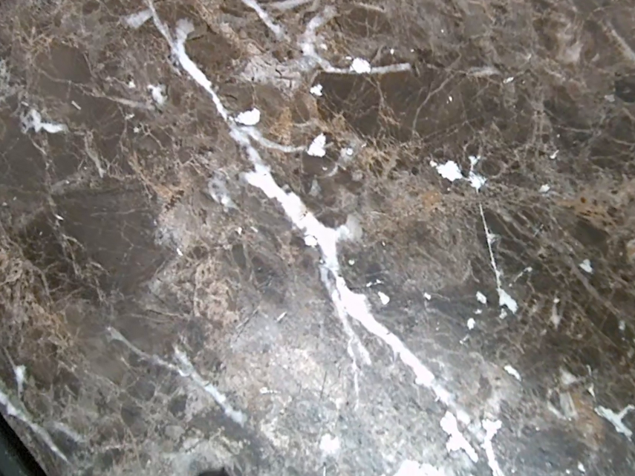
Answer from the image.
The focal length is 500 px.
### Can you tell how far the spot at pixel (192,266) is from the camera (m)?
Depth: 0.260 metres.

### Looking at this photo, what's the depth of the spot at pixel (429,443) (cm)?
It's 19.8 centimetres away.

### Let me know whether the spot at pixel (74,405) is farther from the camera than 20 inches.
nope

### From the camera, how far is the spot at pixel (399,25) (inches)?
Its depth is about 8.7 inches.

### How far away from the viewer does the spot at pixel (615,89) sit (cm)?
Roughly 17.3 centimetres from the viewpoint.

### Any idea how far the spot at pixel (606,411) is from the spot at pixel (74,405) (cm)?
Just about 24.1 centimetres.

